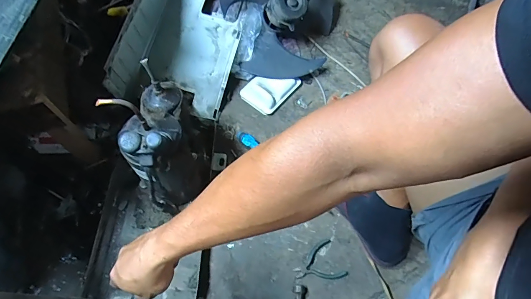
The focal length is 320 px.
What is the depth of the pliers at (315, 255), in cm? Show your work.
Edge pixels: (296, 273), (348, 273)
Real size across the view ≈ 12.2 cm
Size in the image = 348 − 296 = 52 px
Depth = focal length × real size / size in the image = 320 × 12.2 / 52 = 75.1 cm
